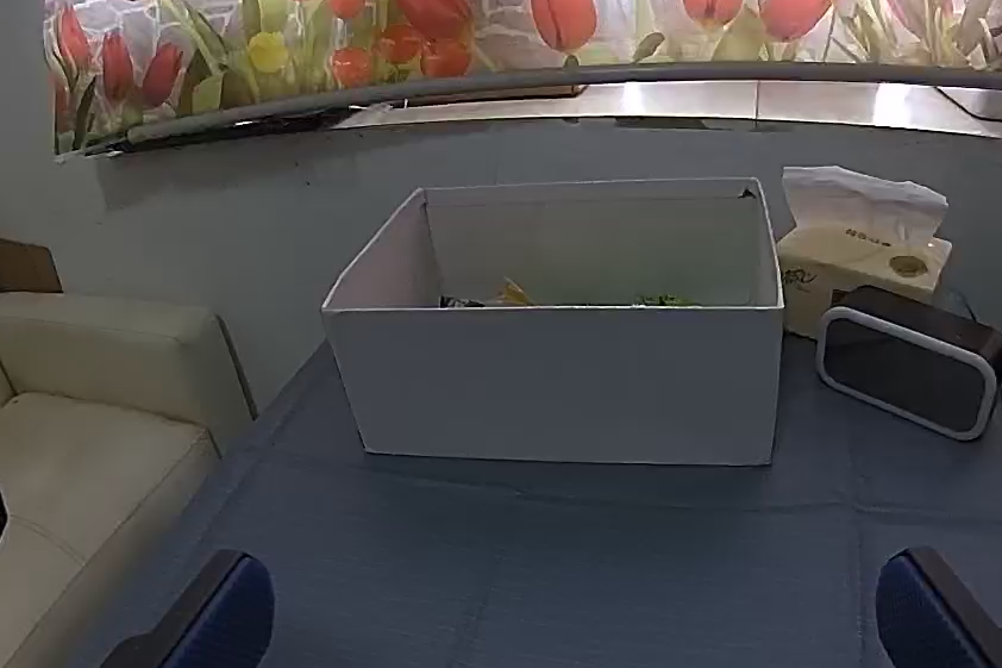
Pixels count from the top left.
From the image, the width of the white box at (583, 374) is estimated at 283 mm.
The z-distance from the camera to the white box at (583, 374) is 444 mm.
